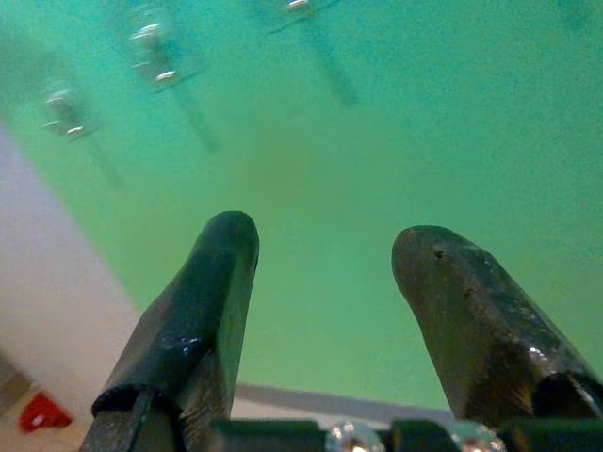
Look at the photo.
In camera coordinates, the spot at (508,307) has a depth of 63 mm.
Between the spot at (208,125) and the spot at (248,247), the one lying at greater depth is the spot at (208,125).
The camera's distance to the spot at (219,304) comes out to 64 mm.
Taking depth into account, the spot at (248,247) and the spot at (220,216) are 12 mm apart.
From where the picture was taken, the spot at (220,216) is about 95 mm away.
